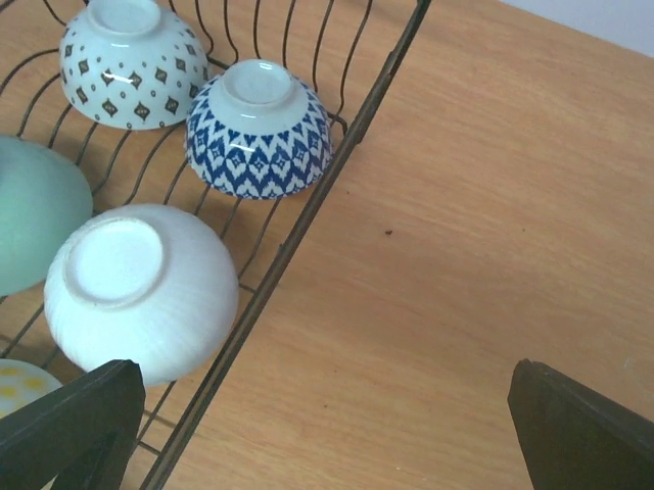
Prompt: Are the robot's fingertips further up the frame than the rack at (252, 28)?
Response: No.

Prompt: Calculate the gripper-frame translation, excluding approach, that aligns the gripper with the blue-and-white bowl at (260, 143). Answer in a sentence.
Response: Jog 45mm to the left and 15mm up.

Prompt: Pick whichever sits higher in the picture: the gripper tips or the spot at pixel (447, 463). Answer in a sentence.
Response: The gripper tips are higher in the picture.

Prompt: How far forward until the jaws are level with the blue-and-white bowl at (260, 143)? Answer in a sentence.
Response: I'd say 195mm.

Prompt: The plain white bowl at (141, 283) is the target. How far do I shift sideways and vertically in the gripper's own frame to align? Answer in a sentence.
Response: Shift 99mm to the left and 41mm down.

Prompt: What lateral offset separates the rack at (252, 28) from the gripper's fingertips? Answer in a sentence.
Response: My estimate is 78mm to the left.

